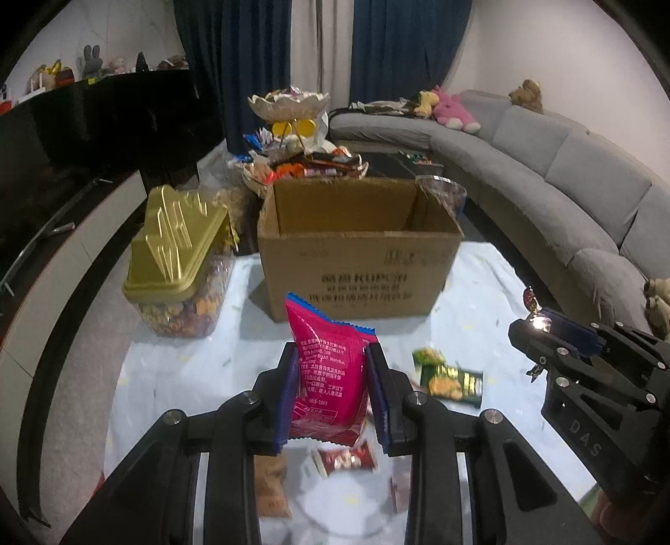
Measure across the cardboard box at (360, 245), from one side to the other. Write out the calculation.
Physical size ~ 20.2 cm
Edge pixels: (359, 179), (362, 317)
Size in the image = sqrt((362 - 359)**2 + (317 - 179)**2) = 138 px
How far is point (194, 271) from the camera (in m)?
0.289
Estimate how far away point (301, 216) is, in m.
0.393
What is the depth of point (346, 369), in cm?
10.6
